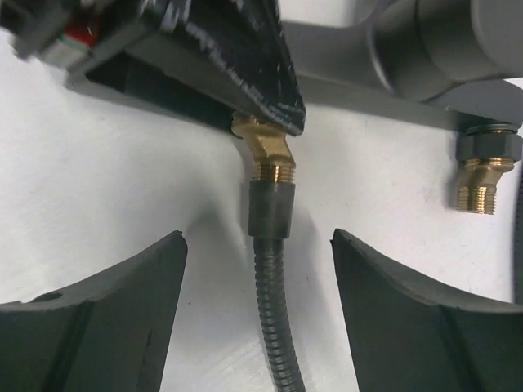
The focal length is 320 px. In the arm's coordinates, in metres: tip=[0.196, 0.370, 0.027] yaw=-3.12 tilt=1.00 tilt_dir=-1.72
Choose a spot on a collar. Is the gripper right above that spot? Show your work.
Collar: pixel (269, 211)
Where the gripper would land: (260, 239)
Gap right in the picture ≈ 0.001 m
Gap up in the picture ≈ 0.013 m
Picture right, in the arm's axes = (cos(yaw), sin(yaw)) = (cos(-3.12), sin(-3.12)) = (-1.000, -0.022)
Picture up, in the arm's axes = (-sin(yaw), cos(yaw)) = (0.022, -1.000)
Move = gap right × picture right + gap up × picture up = 0.001 × (-1.000, -0.022) + 0.013 × (0.022, -1.000) = (-0.001, -0.013) m
New position = tip + move = (0.196, 0.370) + (-0.001, -0.013) = (0.195, 0.357) m
Length of the move = √((-0.001)² + (-0.013)²) = 0.013 m
Lined up (within 0.02 m)? 0.013 < 0.02, so yes
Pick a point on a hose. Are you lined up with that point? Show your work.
Hose: pixel (274, 343)
Where the gripper would land: (260, 239)
Gap right in the picture ≈ 0.008 m
Gap up in the picture ≈ -0.049 m
Picture right, in the arm's axes = (cos(yaw), sin(yaw)) = (cos(-3.12), sin(-3.12)) = (-1.000, -0.022)
Picture up, in the arm's axes = (-sin(yaw), cos(yaw)) = (0.022, -1.000)
Move = gap right × picture right + gap up × picture up = 0.008 × (-1.000, -0.022) + (-0.049) × (0.022, -1.000) = (-0.009, 0.049) m
New position = tip + move = (0.196, 0.370) + (-0.009, 0.049) = (0.187, 0.419) m
Length of the move = √((-0.009)² + 0.049²) = 0.050 m
Lined up (within 0.02 m)? 0.050 ≥ 0.02, so no
